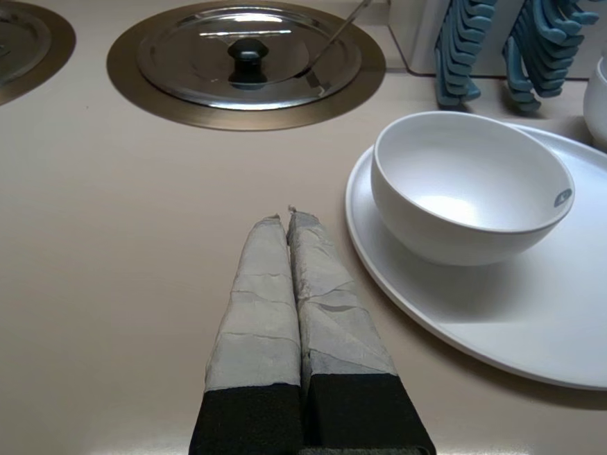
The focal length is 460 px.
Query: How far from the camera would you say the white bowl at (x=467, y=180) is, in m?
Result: 0.323m
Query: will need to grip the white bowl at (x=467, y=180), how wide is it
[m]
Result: 0.115m
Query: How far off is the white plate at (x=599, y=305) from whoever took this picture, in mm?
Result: 288mm
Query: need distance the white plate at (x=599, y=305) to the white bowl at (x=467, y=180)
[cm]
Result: 11.5cm
